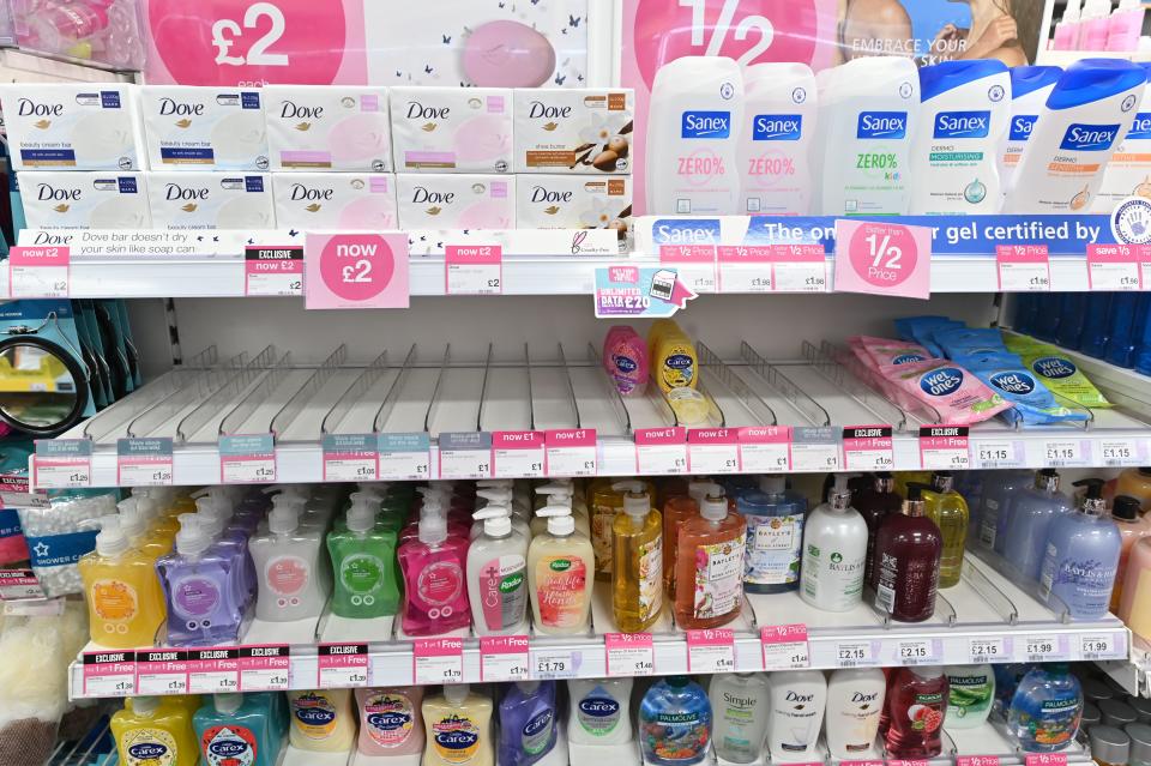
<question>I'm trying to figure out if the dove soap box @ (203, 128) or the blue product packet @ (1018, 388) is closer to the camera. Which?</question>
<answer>The closer one is the dove soap box.</answer>
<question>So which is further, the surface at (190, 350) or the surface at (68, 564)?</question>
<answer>The surface at (190, 350) is deeper.</answer>
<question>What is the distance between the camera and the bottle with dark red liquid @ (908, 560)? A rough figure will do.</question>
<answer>Close to 94 cm.</answer>
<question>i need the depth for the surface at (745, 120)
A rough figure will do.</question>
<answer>88 cm or so.</answer>
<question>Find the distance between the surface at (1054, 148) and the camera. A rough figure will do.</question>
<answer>The camera is 87 cm from the surface at (1054, 148).</answer>
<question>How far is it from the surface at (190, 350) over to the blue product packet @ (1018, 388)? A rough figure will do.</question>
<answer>I get 104 cm.</answer>
